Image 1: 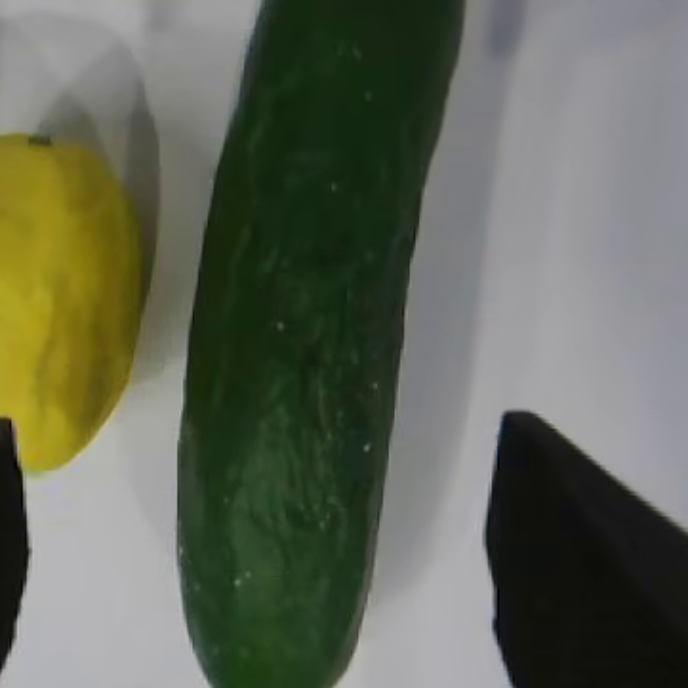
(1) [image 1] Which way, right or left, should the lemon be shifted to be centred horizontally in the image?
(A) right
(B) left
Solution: (A) right
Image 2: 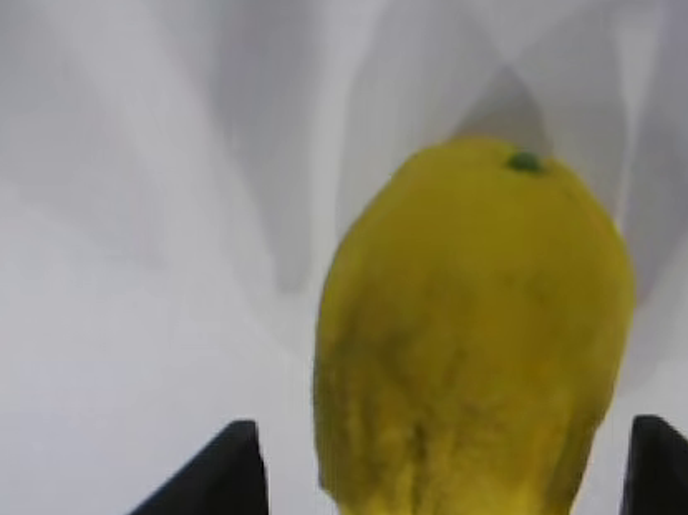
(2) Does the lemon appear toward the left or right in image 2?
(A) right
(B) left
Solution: (A) right
